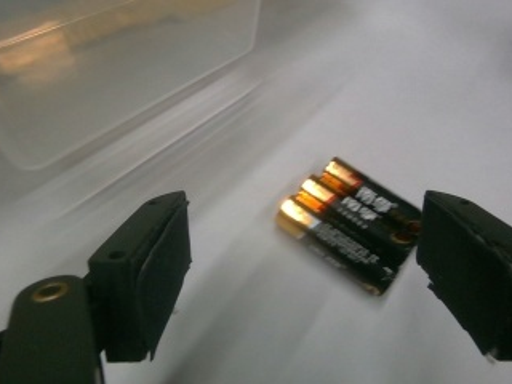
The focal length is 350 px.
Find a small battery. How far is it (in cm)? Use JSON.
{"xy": [301, 220], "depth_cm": 13.7}
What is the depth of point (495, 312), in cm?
7.1
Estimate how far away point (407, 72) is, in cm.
22.0
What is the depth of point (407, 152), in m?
0.180
